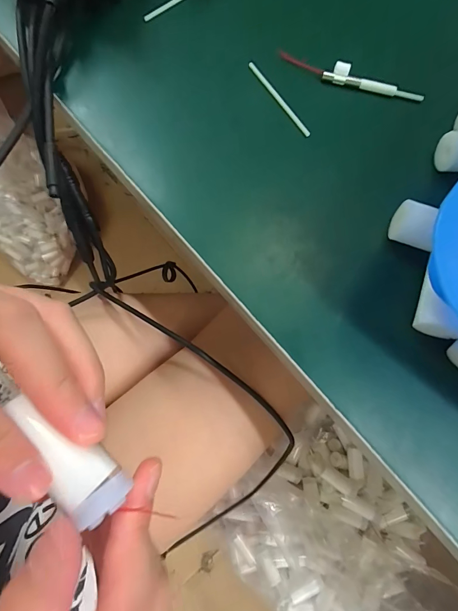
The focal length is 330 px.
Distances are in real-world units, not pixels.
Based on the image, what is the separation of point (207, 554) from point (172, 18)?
972 millimetres

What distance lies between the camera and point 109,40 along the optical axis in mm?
198

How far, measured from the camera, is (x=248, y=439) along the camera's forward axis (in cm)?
29.5

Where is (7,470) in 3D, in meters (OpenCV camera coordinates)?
(-0.063, 0.047, 0.092)

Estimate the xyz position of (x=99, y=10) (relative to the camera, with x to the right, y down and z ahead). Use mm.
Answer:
(-78, -178, 189)

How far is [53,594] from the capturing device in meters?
0.092

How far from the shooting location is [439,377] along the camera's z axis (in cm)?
16.9

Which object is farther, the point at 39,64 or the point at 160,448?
the point at 160,448

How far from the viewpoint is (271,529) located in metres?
0.479

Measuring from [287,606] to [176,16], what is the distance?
66.7 centimetres

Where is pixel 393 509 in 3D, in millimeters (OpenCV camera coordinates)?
(227, 282, 466)

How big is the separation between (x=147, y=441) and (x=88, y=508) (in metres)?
0.189

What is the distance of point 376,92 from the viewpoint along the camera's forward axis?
196mm

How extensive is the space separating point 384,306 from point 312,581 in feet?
1.567

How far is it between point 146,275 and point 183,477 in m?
0.347

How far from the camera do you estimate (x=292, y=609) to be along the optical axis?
1.514 ft

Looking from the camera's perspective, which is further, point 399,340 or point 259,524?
point 259,524

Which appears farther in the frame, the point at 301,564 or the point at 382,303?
the point at 301,564

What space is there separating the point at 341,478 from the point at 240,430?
0.264m

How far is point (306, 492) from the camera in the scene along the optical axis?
479 mm

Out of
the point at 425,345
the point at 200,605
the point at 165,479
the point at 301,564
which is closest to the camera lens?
the point at 425,345

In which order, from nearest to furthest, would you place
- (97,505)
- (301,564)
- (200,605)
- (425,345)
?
(97,505) → (425,345) → (301,564) → (200,605)

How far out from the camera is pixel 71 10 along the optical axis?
181 millimetres
